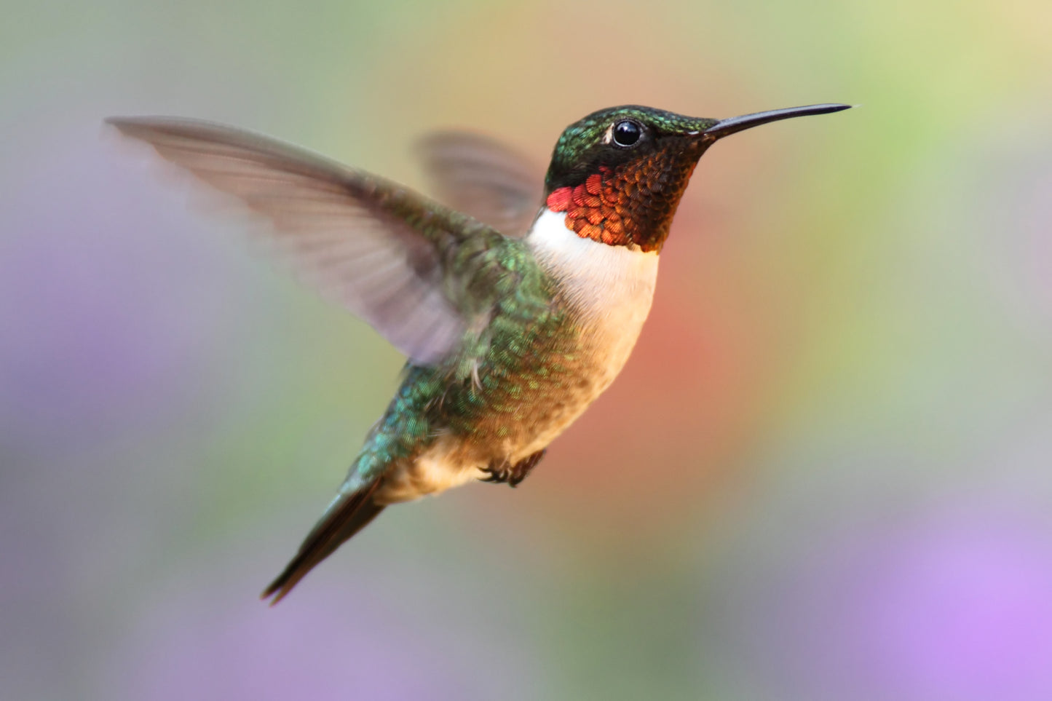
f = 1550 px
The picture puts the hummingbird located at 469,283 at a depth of 17 centimetres.
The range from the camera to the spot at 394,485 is 19 centimetres.
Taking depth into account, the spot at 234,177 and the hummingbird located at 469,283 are 3 centimetres apart.
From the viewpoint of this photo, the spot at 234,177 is 16 centimetres away.
